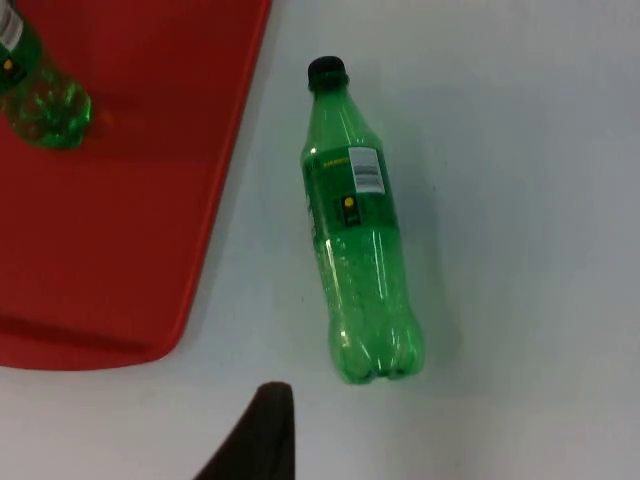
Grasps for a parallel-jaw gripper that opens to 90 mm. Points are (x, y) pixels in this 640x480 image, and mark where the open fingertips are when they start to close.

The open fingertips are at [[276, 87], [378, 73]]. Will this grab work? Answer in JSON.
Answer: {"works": false, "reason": "off_balance"}

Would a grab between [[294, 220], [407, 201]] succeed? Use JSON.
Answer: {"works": true}

